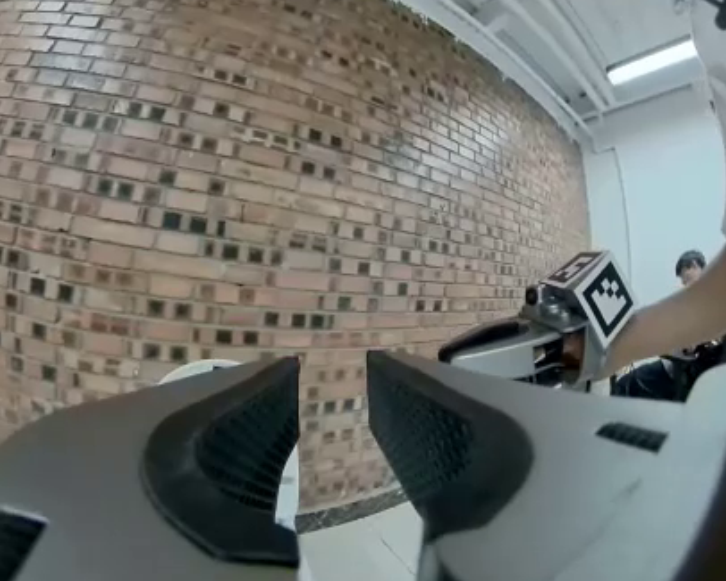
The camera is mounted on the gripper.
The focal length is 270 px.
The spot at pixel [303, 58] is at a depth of 72.3 centimeters.
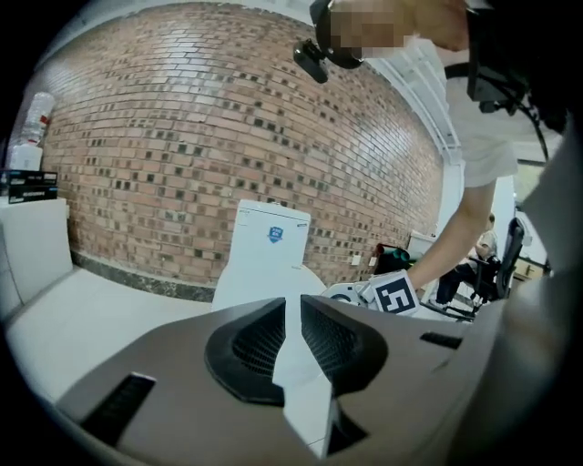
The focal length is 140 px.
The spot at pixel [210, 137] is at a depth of 58.5 centimeters.
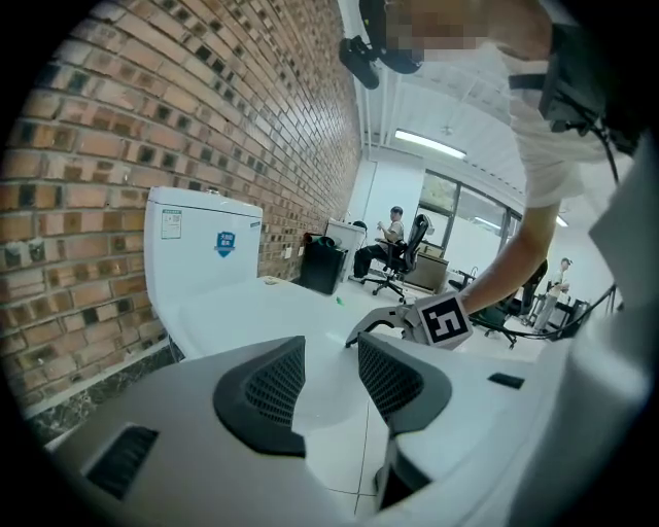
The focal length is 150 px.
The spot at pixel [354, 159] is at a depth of 249.5 centimeters.
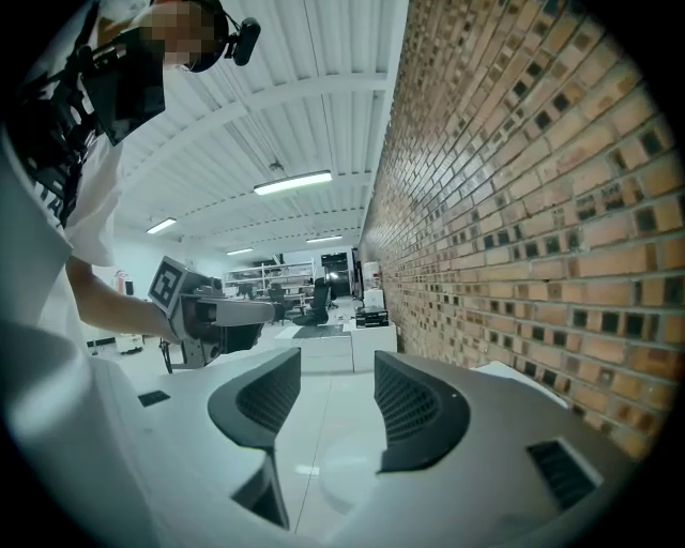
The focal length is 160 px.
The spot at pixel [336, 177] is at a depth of 270.0 centimeters.
